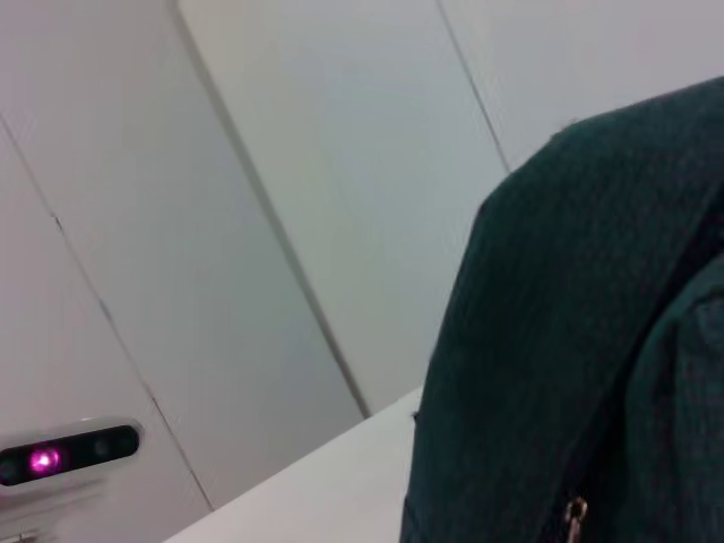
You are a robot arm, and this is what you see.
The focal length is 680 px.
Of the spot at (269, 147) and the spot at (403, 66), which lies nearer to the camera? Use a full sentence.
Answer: When the spot at (269, 147) and the spot at (403, 66) are compared by distance to the camera, the closer is the spot at (403, 66).
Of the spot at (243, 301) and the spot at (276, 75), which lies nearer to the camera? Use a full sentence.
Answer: When the spot at (243, 301) and the spot at (276, 75) are compared by distance to the camera, the closer is the spot at (276, 75).
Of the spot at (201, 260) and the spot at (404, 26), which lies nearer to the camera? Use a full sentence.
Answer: When the spot at (201, 260) and the spot at (404, 26) are compared by distance to the camera, the closer is the spot at (404, 26).
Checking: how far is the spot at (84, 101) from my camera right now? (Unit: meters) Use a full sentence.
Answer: The camera sees the spot at (84, 101) at a depth of 1.41 m.
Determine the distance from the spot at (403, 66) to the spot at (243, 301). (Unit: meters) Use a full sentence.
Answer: A string stretched from the spot at (403, 66) to the spot at (243, 301) would measure 0.85 m.
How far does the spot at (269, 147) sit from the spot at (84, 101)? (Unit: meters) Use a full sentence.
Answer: The segment joining the spot at (84, 101) and the spot at (269, 147) has a length of 0.46 m.
